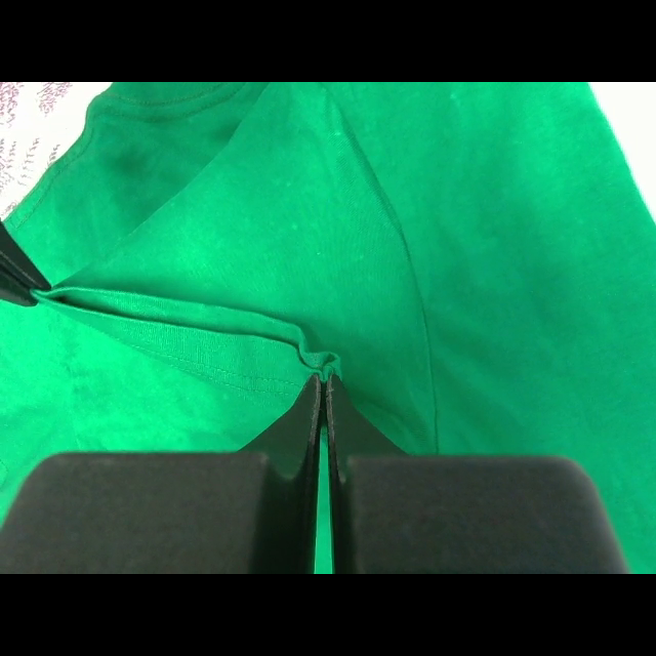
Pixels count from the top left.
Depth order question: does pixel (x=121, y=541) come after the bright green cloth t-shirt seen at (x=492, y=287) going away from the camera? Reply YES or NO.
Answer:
NO
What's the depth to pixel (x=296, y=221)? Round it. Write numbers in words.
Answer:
seventeen centimetres
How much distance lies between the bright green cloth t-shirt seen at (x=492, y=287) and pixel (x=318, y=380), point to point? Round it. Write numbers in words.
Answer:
eight centimetres
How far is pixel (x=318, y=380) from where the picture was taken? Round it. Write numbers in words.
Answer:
fourteen centimetres
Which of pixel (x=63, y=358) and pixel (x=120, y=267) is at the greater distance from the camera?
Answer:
pixel (x=63, y=358)
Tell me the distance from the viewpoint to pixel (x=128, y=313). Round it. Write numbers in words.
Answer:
eighteen centimetres
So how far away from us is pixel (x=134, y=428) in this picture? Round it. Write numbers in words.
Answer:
twenty-four centimetres
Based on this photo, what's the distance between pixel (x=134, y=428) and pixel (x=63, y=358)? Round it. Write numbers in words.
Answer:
seven centimetres
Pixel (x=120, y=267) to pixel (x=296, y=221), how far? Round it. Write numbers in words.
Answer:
eight centimetres
